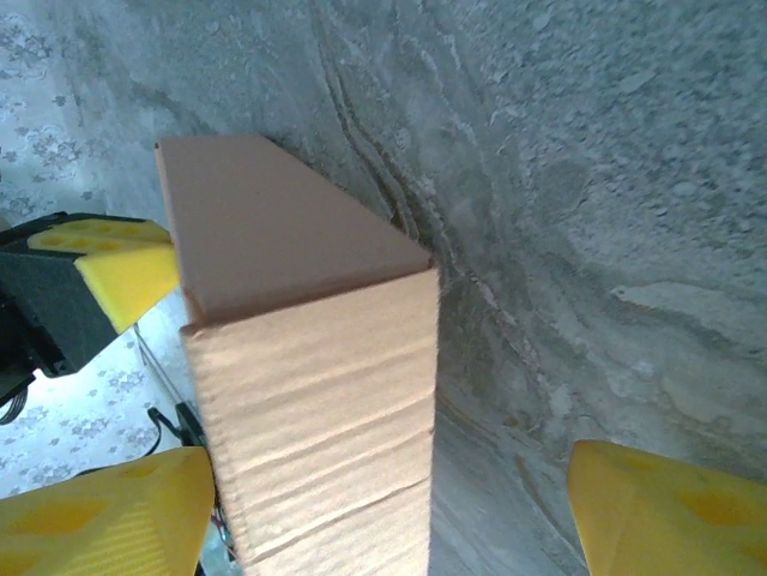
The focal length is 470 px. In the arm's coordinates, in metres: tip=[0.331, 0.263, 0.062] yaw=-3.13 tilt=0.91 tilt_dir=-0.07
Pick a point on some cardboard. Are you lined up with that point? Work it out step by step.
Cardboard: pixel (318, 258)
Spot straight below the gripper: (532, 382)
Gap right in the image ~ -0.017 m
Gap up in the image ~ 0.039 m
Image right, in the arm's axes = (cos(yaw), sin(yaw)) = (cos(-3.13), sin(-3.13)) = (-1.000, -0.012)
Image up, in the arm's axes = (-sin(yaw), cos(yaw)) = (0.012, -1.000)
Move = gap right * image right + gap up * image up = -0.017 * (-1.000, -0.012) + 0.039 * (0.012, -1.000) = (0.017, -0.039) m
Target = tip + move = (0.331, 0.263) + (0.017, -0.039) = (0.348, 0.224) m
Distance to move = sqrt(0.017**2 + (-0.039)**2) = 0.043 m
Lined up (within 0.02 m)? 0.043 >= 0.02, so no
